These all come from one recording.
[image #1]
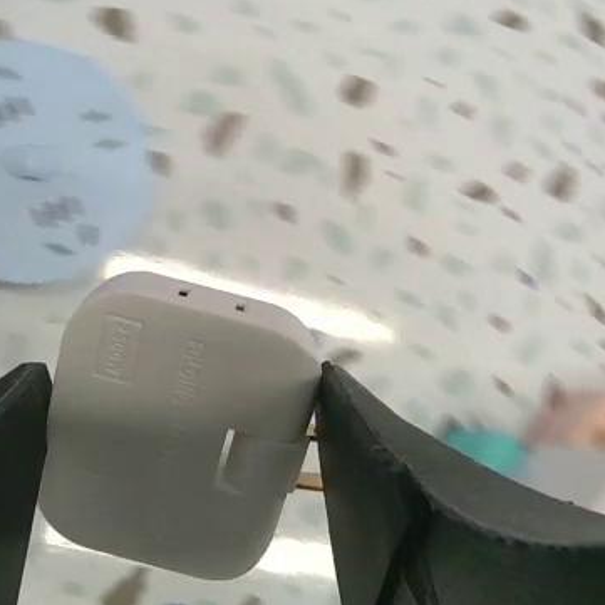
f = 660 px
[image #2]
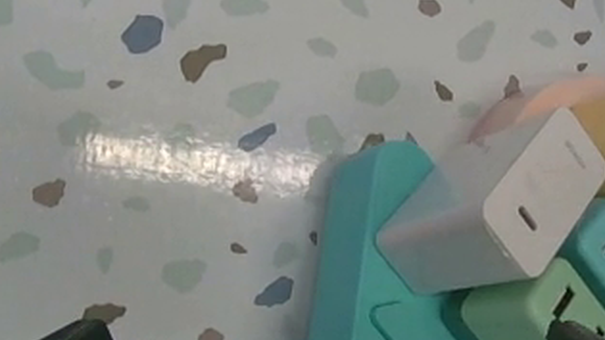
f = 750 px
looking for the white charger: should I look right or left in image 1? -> left
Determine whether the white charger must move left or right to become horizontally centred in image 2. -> left
